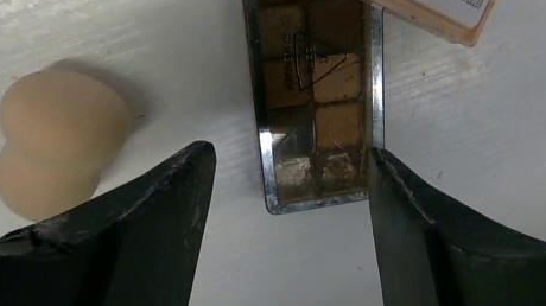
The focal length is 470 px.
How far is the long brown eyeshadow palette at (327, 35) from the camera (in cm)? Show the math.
Physical size ≈ 5.1 cm
Opposite edges: (250, 44), (381, 29)
Apparent size = √((381 - 250)² + (44 - 29)²) = 132 px
Depth = focal length · physical size / apparent size = 470 · 5.1 / 132 = 18.2 cm
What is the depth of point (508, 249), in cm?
6.8
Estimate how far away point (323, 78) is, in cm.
18.3
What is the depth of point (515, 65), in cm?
20.4
